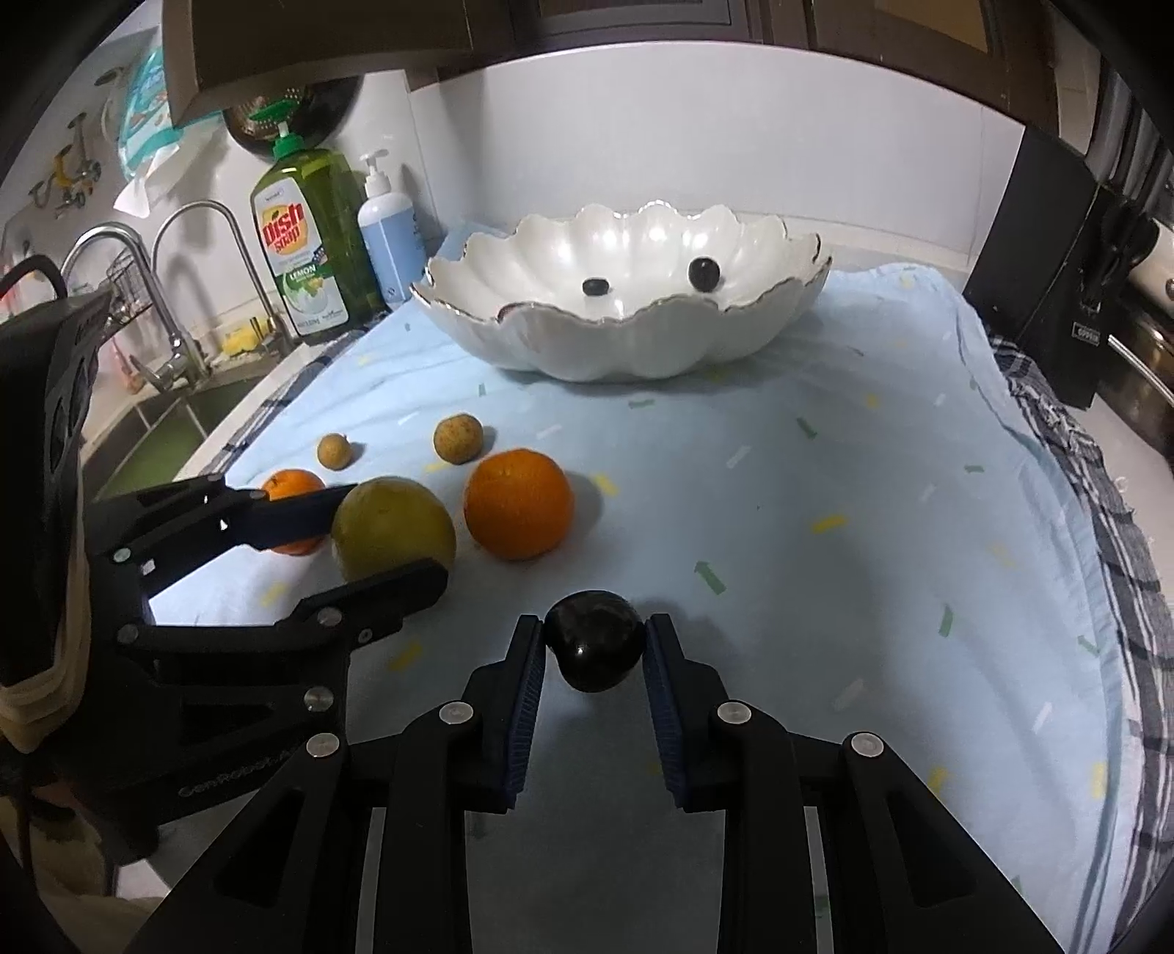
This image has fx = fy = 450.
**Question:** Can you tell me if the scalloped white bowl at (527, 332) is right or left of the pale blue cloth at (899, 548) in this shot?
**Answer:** left

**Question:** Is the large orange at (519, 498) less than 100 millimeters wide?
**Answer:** yes

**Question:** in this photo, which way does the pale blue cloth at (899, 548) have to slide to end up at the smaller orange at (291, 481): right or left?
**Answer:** left

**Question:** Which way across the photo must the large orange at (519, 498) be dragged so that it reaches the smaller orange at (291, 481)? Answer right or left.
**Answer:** left

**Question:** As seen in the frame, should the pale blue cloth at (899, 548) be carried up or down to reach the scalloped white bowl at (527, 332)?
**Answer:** up

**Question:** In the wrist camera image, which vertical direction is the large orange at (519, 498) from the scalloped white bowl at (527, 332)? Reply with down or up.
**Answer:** down

